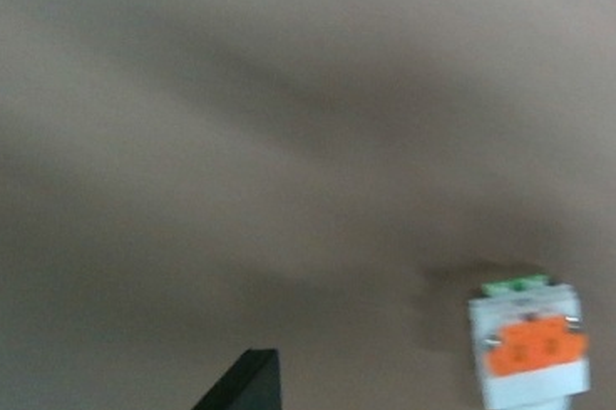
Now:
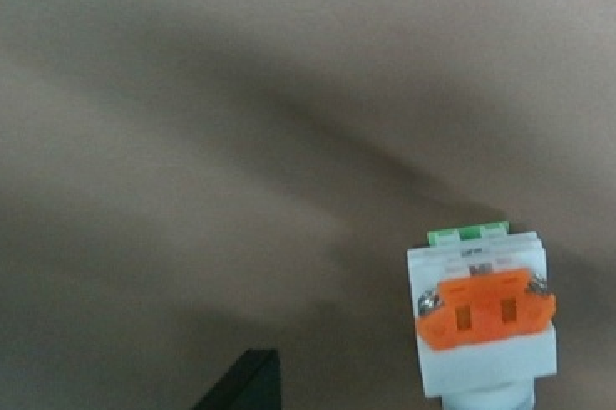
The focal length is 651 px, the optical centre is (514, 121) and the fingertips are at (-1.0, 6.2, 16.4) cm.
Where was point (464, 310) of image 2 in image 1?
[517, 347]
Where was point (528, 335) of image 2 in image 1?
[565, 364]
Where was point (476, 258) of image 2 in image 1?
[525, 307]
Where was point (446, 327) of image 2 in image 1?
[503, 359]
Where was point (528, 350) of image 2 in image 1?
[565, 375]
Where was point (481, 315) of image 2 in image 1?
[530, 350]
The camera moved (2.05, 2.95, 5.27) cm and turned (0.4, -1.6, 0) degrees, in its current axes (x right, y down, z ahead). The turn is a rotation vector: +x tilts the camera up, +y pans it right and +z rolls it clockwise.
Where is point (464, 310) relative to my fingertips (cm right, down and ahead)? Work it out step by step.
In image 1: (517, 347)
Lens distortion: small
With the camera's turn undone = (517, 347) rotated by (-0.4, 1.6, 0) degrees = (535, 352)
Shift in x = 535 - 464 = 71 px
Pixels from centre = 535 - 514 = 21 px
Depth = (focal length * move right - pixels from centre * move ahead) / shift = (651 * 2.05 - 21 * 5.27) / 71 = (1334.55 - 110.67) / 71 = 1223.88 / 71 = 17.2 cm
Right of the camera = (x - centre x) * depth / focal length = (464 - 514) * 17.2 / 651 = -1.3 cm
Down from the camera = (y - centre y) * depth / focal length = (310 - 121) * 17.2 / 651 = 5.0 cm
From the fingertips = (right, down, depth) - fingertips = (-1.3, 5.0, 17.2) - (-1.0, 6.2, 16.4) = (-0.3, -1.2, 0.8) cm
Between the fingers? maybe
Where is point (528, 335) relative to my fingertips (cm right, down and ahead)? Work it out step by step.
In image 1: (565, 364)
Lens distortion: small
With the camera's turn undone = (565, 364) rotated by (-0.4, 1.6, 0) degrees = (583, 370)
Shift in x = 583 - 528 = 55 px
Pixels from centre = 583 - 514 = 69 px
Depth = (focal length * move right - pixels from centre * move ahead) / shift = (651 * 2.05 - 69 * 5.27) / 55 = (1334.55 - 363.63) / 55 = 970.92 / 55 = 17.7 cm
Right of the camera = (x - centre x) * depth / focal length = (528 - 514) * 17.7 / 651 = 0.4 cm
Down from the camera = (y - centre y) * depth / focal length = (335 - 121) * 17.7 / 651 = 5.8 cm
From the fingertips = (right, down, depth) - fingertips = (0.4, 5.8, 17.7) - (-1.0, 6.2, 16.4) = (1.4, -0.4, 1.3) cm
Between the fingers? maybe
